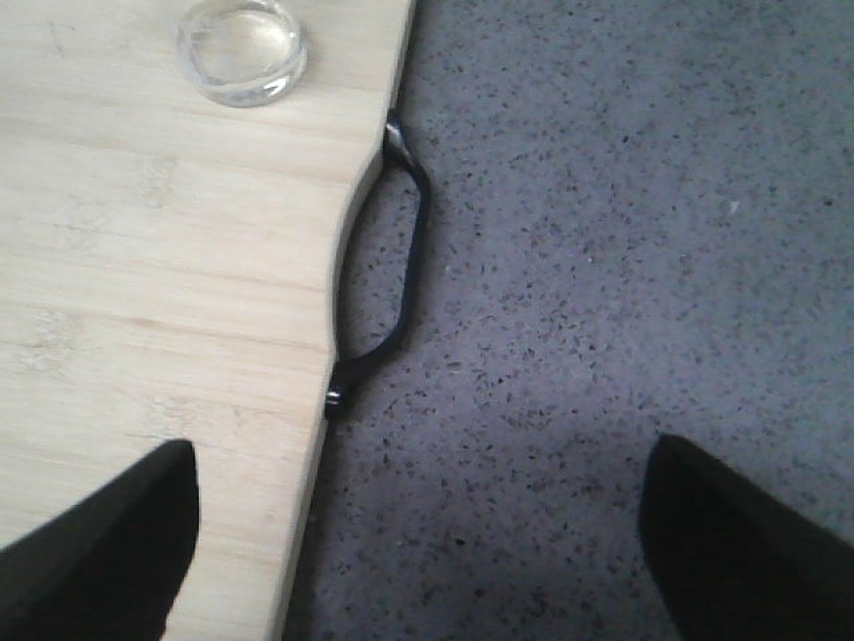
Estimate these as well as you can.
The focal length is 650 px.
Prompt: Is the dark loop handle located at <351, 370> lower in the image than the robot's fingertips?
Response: no

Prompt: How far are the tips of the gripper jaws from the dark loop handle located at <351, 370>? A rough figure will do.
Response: 8 cm

